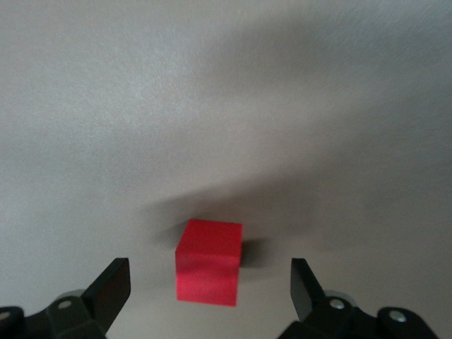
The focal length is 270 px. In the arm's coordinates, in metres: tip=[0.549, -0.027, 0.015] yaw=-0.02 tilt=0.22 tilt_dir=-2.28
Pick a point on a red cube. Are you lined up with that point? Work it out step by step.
Red cube: at (209, 247)
Where the gripper would land: (210, 275)
Gap right in the picture ≈ 0.003 m
Gap up in the picture ≈ 0.024 m
Picture right, in the arm's axes = (cos(yaw), sin(yaw)) = (cos(-0.02), sin(-0.02)) = (1.000, -0.020)
Picture up, in the arm's axes = (-sin(yaw), cos(yaw)) = (0.020, 1.000)
Move = gap right * picture right + gap up * picture up = 0.003 * (1.000, -0.020) + 0.024 * (0.020, 1.000) = (0.003, 0.024) m
Goal = tip + move = (0.549, -0.027) + (0.003, 0.024) = (0.552, -0.003) m
Length of the move = sqrt(0.003^2 + 0.024^2) = 0.024 m
Lined up (within 0.02 m)? 0.024 >= 0.02, so no
